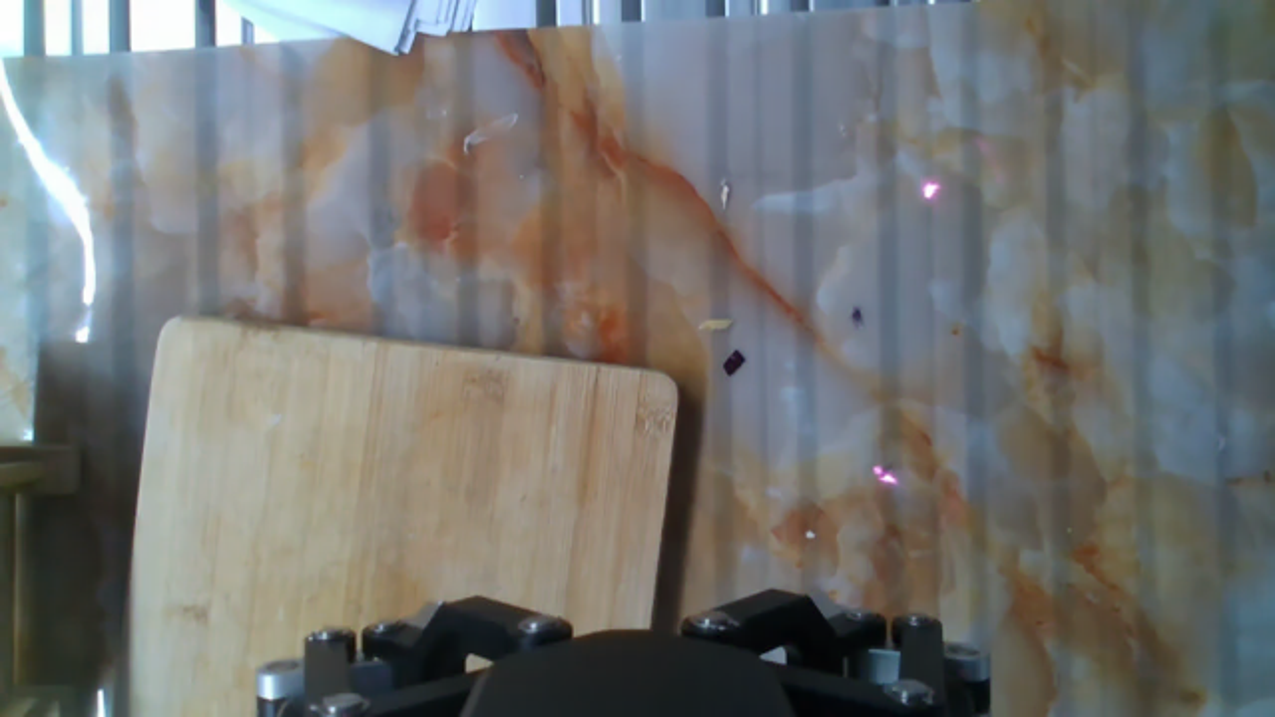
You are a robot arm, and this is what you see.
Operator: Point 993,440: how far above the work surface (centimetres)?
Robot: 0.0 cm
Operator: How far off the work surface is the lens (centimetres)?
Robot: 42.5 cm
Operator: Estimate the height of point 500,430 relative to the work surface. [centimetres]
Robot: 1.7 cm
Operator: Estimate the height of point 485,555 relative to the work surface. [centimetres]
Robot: 1.7 cm
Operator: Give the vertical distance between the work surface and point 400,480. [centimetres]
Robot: 1.8 cm
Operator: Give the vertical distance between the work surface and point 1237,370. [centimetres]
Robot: 0.0 cm
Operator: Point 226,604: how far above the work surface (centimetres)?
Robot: 1.8 cm
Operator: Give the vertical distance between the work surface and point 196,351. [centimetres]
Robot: 1.8 cm
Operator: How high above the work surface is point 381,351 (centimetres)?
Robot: 1.7 cm
